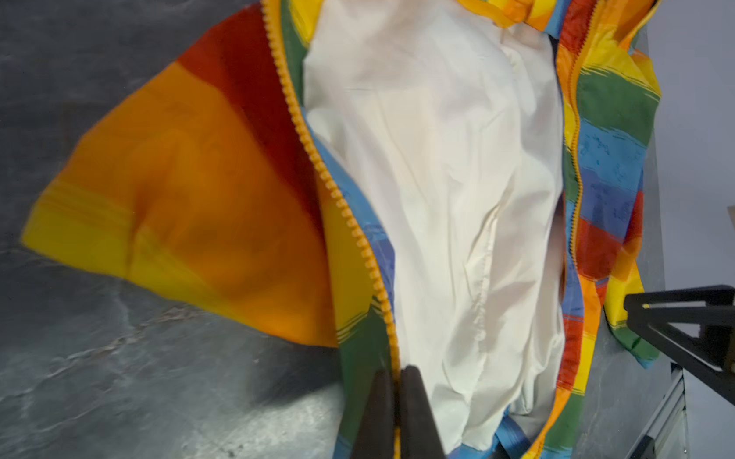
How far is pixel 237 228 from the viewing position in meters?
0.128

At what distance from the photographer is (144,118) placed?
10.7 centimetres

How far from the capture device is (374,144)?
163 millimetres

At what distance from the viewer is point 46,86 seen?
12.4cm

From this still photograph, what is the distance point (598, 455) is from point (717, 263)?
1.322ft

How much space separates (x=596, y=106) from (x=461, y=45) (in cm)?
24.8

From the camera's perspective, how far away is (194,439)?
0.149m

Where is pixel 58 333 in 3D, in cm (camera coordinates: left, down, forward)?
(12.0, 3.8, 12.7)

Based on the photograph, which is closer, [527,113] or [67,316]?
[67,316]

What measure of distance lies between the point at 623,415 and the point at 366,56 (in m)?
0.552

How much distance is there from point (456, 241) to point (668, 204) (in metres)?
0.592

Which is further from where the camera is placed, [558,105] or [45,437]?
[558,105]

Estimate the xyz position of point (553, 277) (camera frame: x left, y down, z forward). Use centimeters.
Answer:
(-17.0, 4.0, 25.8)

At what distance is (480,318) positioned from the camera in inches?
8.68

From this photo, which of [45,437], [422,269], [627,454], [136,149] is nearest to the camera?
[136,149]

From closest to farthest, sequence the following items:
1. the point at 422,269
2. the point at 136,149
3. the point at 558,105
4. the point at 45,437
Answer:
the point at 136,149
the point at 45,437
the point at 422,269
the point at 558,105

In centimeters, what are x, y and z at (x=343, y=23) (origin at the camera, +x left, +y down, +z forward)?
(1.2, -10.5, 15.8)

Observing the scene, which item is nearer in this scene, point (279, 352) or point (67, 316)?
point (67, 316)

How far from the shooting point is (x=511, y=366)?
21.9 centimetres

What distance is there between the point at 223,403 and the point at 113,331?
0.058 m

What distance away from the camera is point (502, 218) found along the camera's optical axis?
23.0cm

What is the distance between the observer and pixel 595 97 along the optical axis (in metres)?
0.316

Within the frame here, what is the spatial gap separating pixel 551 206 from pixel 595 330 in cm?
17.0
